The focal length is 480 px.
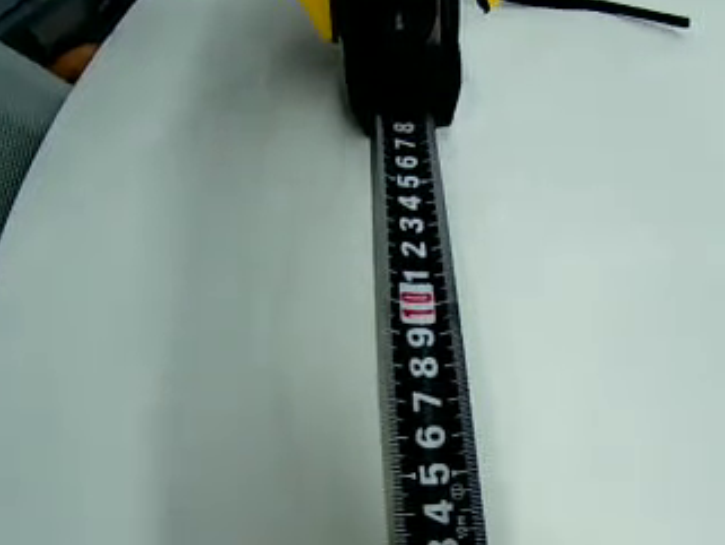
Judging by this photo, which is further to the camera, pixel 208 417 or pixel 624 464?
pixel 208 417

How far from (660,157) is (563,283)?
0.263ft

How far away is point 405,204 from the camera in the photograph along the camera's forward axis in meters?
0.158

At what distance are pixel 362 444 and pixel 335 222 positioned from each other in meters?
0.081

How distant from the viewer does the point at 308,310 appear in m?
0.159

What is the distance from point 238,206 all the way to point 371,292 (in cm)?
7.3

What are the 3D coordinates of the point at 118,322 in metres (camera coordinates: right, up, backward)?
(-0.101, -0.014, -0.179)

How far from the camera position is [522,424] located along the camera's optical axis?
0.125 meters

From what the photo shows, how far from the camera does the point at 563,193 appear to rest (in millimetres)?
164

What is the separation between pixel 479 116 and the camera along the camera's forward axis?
0.629 ft

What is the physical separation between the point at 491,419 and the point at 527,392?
0.014 m

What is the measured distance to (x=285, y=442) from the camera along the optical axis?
0.138m

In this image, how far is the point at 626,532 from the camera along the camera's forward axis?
102mm

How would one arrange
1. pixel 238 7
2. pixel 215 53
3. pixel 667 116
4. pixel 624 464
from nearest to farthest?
pixel 624 464
pixel 667 116
pixel 215 53
pixel 238 7

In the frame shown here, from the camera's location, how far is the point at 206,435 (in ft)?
0.477

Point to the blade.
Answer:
[427, 394]

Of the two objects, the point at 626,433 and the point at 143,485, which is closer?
the point at 626,433

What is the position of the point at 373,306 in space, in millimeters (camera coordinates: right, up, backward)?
(4, -11, -154)
